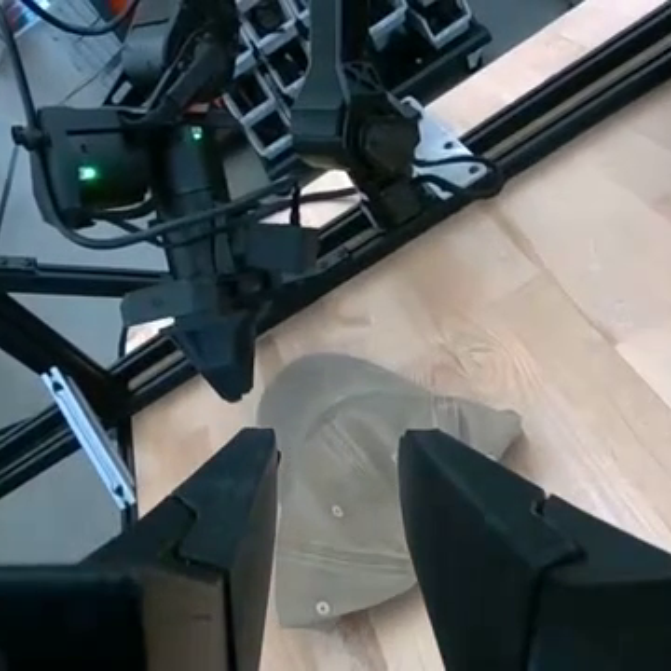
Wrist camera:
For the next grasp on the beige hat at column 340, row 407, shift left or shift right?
right
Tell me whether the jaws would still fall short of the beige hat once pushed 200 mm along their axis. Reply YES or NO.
YES
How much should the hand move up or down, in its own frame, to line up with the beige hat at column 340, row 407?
147 mm down
